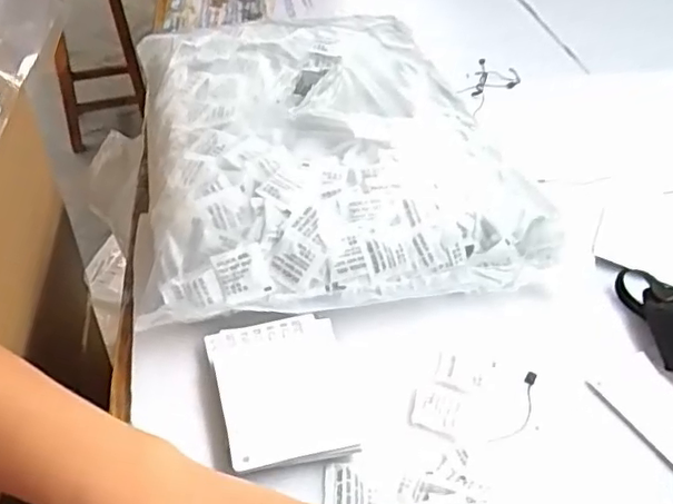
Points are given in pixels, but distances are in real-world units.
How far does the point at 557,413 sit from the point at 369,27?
507mm

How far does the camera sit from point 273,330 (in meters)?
0.524

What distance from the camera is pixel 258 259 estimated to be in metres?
0.520

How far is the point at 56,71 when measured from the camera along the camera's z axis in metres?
2.102

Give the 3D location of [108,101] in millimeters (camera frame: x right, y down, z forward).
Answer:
(-797, -525, 2236)

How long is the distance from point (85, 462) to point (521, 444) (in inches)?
12.54

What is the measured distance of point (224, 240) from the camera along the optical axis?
0.521m

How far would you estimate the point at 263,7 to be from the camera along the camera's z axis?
1.163m

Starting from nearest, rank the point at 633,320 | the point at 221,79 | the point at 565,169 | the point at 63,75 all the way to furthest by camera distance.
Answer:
1. the point at 633,320
2. the point at 221,79
3. the point at 565,169
4. the point at 63,75

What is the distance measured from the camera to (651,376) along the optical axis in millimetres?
528

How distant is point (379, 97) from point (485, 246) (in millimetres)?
193

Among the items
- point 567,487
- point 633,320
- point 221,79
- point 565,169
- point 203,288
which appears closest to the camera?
point 567,487

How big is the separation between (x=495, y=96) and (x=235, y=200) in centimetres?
51.7

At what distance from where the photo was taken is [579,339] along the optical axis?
0.548 meters

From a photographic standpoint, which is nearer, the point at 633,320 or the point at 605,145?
the point at 633,320

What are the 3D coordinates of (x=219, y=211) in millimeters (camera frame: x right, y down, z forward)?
(-96, -33, 531)

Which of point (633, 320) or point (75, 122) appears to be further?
point (75, 122)

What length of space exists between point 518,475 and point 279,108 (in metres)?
0.395

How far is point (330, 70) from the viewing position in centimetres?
70.0

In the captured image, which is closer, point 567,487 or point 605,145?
point 567,487

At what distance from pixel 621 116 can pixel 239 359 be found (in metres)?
0.658

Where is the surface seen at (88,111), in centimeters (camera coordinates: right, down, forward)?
(-85.0, -48.0, 218.9)

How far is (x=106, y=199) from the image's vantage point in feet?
4.442
